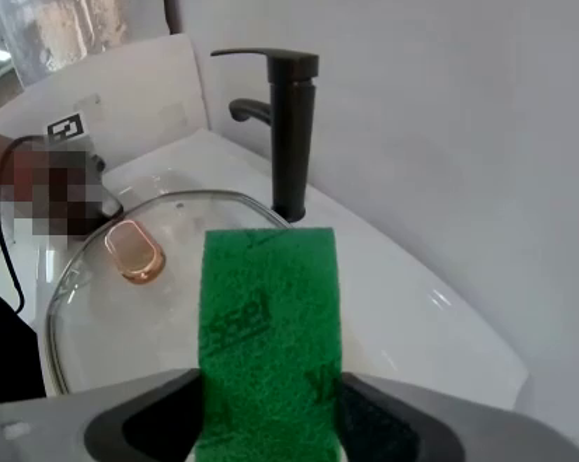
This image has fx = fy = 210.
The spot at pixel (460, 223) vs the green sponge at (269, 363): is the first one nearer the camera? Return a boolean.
false

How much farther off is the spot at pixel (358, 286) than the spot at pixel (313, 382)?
~13.9 cm

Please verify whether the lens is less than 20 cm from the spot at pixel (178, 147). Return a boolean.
false

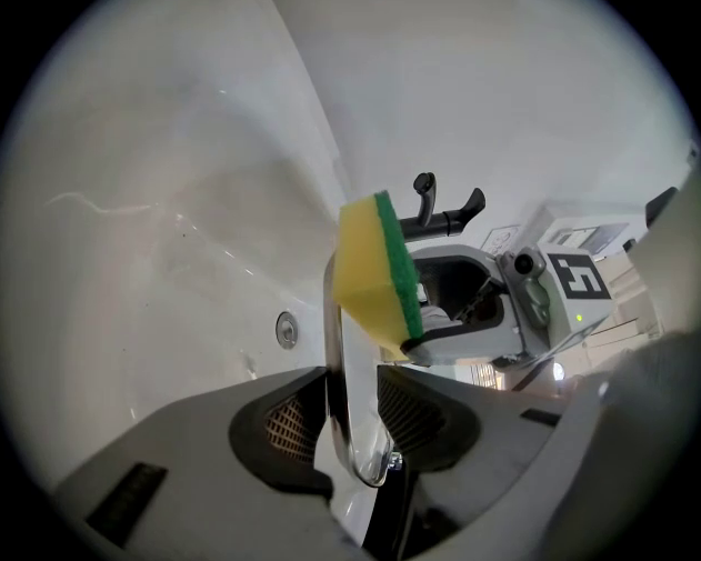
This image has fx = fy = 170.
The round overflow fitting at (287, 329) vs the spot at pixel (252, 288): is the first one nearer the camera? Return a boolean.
false

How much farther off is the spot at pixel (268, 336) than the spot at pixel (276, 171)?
~5.7 cm

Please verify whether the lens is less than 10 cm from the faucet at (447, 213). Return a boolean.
false

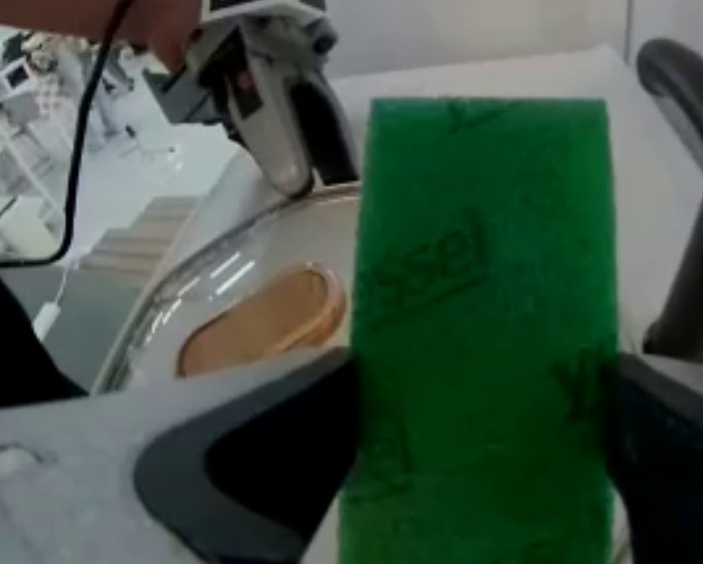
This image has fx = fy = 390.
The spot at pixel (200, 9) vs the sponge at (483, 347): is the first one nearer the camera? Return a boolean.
false

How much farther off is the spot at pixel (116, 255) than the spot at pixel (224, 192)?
~177.8 cm

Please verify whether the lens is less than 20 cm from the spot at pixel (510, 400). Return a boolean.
true

